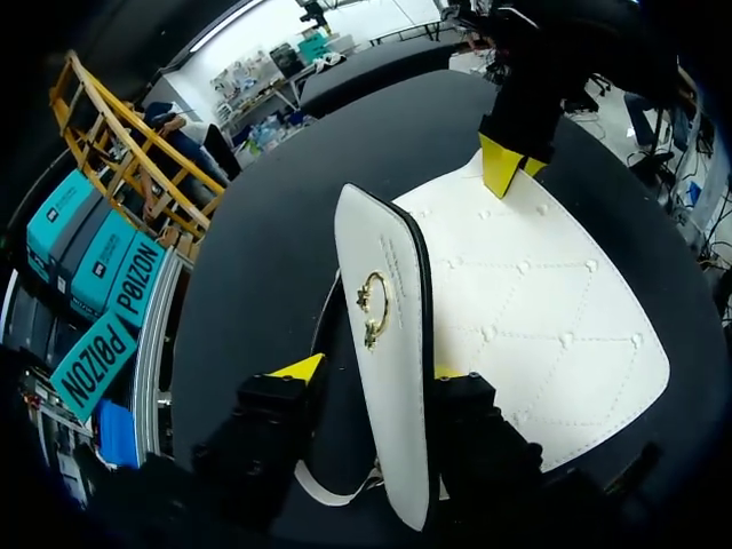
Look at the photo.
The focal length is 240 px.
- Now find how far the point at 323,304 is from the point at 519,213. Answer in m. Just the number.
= 0.178
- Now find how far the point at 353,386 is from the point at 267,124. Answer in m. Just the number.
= 4.185
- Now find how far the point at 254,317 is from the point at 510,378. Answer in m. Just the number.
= 0.255
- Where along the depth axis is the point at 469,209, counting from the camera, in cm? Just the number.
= 15.9
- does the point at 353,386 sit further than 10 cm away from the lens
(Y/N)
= Y
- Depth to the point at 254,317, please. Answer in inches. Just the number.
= 10.0
